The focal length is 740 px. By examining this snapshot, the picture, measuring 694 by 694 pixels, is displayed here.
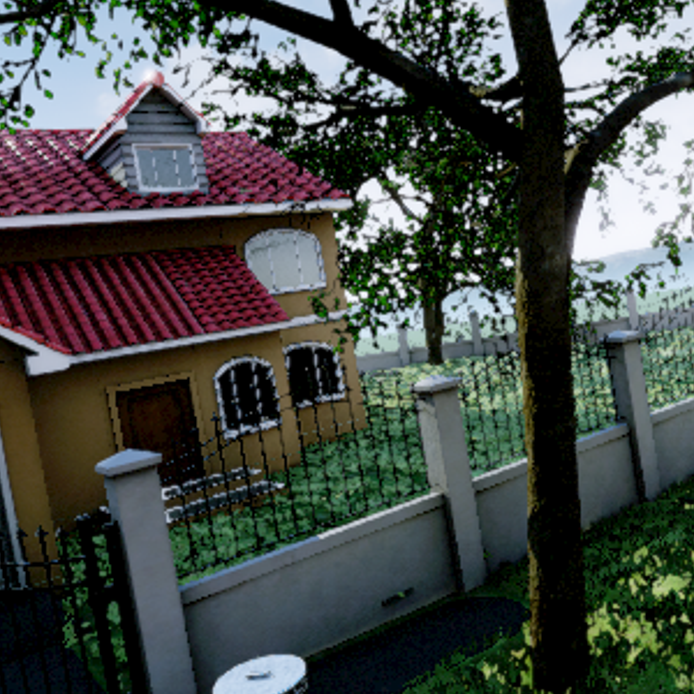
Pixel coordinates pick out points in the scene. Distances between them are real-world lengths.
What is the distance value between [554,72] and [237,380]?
1124 centimetres

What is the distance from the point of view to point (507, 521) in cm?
941

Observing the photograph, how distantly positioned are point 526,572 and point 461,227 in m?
4.41

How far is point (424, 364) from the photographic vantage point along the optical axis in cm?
3728

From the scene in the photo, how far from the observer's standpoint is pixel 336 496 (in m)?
13.5

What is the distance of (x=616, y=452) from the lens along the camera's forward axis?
10635 millimetres

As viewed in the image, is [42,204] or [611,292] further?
[611,292]

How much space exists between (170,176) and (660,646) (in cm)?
1506

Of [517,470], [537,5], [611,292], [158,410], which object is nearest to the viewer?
[537,5]

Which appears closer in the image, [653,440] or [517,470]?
[517,470]

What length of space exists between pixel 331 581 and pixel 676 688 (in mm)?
3568

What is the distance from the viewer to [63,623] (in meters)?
9.57

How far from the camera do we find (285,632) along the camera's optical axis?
7.72 meters

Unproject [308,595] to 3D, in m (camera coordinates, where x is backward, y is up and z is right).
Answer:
(-7.88, -2.59, -0.36)

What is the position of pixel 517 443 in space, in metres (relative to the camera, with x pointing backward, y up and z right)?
(-15.28, -1.99, 3.62)

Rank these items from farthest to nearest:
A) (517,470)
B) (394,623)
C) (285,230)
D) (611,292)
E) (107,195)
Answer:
(611,292) > (285,230) > (107,195) > (517,470) > (394,623)

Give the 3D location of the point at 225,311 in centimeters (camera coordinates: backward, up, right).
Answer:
(-1644, 80, -256)

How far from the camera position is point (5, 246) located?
16.1 meters

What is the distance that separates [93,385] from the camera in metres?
14.8

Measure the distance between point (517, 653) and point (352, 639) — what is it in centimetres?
198

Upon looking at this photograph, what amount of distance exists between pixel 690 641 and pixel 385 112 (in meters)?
5.89

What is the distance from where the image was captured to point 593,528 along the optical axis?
10120 mm

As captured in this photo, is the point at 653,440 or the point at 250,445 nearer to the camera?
the point at 653,440
